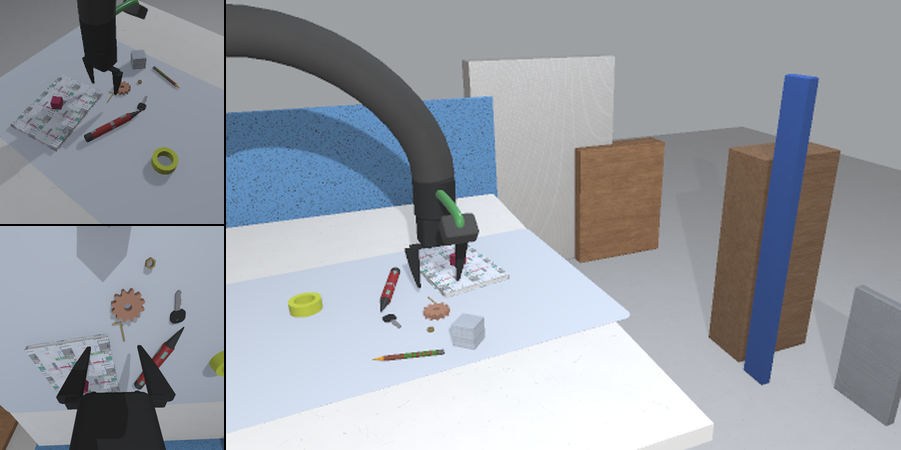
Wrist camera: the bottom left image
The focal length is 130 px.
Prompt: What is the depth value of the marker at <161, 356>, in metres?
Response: 0.206 metres, roughly.

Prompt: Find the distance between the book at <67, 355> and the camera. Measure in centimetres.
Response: The camera is 20.3 centimetres from the book at <67, 355>.

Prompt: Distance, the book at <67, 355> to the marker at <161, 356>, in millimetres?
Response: ~149 millimetres

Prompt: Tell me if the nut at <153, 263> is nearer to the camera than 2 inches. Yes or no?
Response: no

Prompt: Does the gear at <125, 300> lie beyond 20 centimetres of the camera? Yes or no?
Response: no

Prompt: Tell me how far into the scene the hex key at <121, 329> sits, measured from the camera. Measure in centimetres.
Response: The camera is 18.7 centimetres from the hex key at <121, 329>.

